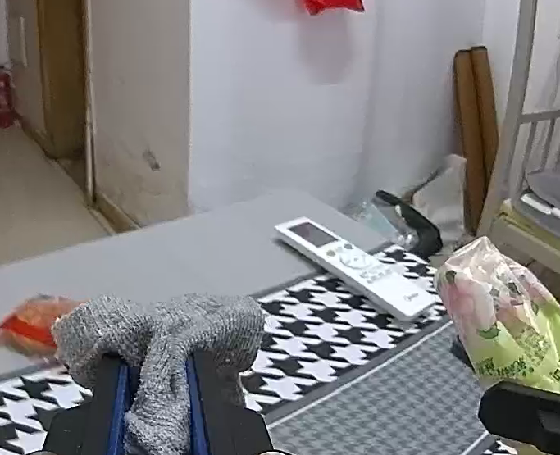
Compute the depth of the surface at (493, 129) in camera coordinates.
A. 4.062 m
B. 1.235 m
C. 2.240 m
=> C
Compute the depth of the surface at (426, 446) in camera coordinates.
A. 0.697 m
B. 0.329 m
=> B
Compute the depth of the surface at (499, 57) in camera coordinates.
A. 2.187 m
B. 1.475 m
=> A
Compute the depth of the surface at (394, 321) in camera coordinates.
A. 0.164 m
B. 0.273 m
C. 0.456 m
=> C
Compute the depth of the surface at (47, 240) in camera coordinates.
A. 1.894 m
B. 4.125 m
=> A
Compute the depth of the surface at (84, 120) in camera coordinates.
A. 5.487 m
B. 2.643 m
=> B
